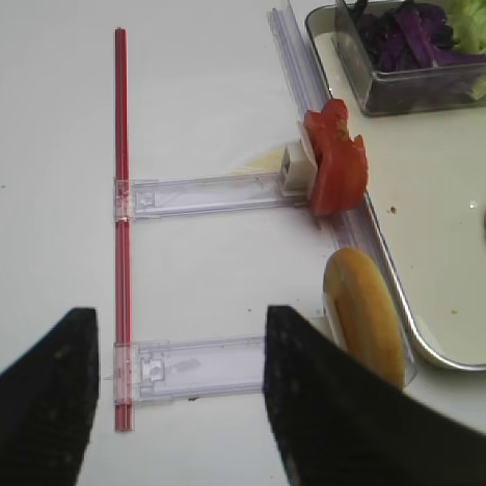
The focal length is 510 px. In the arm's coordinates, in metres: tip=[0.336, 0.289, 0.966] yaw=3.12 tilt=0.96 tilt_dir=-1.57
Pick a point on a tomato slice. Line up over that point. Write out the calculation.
Tomato slice: at (340, 184)
Where the gripper would land: (193, 474)
Error right in the image ≈ 0.106 m
Error up in the image ≈ 0.171 m
Image right, in the arm's axes = (cos(yaw), sin(yaw)) = (cos(3.12), sin(3.12)) = (-1.000, 0.022)
Image up, in the arm's axes = (-sin(yaw), cos(yaw)) = (-0.022, -1.000)
Move = error right × image right + error up × image up = 0.106 × (-1.000, 0.022) + 0.171 × (-0.022, -1.000) = (-0.110, -0.169) m
Target = tip + move = (0.336, 0.289) + (-0.110, -0.169) = (0.226, 0.120) m
Distance to move = √((-0.110)² + (-0.169)²) = 0.202 m
Already lined up (within 0.02 m)? 0.202 ≥ 0.02, so no
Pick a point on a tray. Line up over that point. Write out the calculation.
Tray: at (439, 170)
Where the gripper would land: (193, 474)
Error right in the image ≈ 0.204 m
Error up in the image ≈ 0.217 m
Image right, in the arm's axes = (cos(yaw), sin(yaw)) = (cos(3.12), sin(3.12)) = (-1.000, 0.022)
Image up, in the arm's axes = (-sin(yaw), cos(yaw)) = (-0.022, -1.000)
Move = error right × image right + error up × image up = 0.204 × (-1.000, 0.022) + 0.217 × (-0.022, -1.000) = (-0.209, -0.213) m
Target = tip + move = (0.336, 0.289) + (-0.209, -0.213) = (0.127, 0.076) m
Distance to move = √((-0.209)² + (-0.213)²) = 0.298 m
Already lined up (within 0.02 m)? 0.298 ≥ 0.02, so no
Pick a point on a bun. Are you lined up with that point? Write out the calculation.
Bun: at (354, 285)
Where the gripper would land: (193, 474)
Error right in the image ≈ 0.087 m
Error up in the image ≈ 0.076 m
Image right, in the arm's axes = (cos(yaw), sin(yaw)) = (cos(3.12), sin(3.12)) = (-1.000, 0.022)
Image up, in the arm's axes = (-sin(yaw), cos(yaw)) = (-0.022, -1.000)
Move = error right × image right + error up × image up = 0.087 × (-1.000, 0.022) + 0.076 × (-0.022, -1.000) = (-0.089, -0.074) m
Target = tip + move = (0.336, 0.289) + (-0.089, -0.074) = (0.247, 0.215) m
Distance to move = √((-0.089)² + (-0.074)²) = 0.116 m
Lined up (within 0.02 m)? 0.116 ≥ 0.02, so no
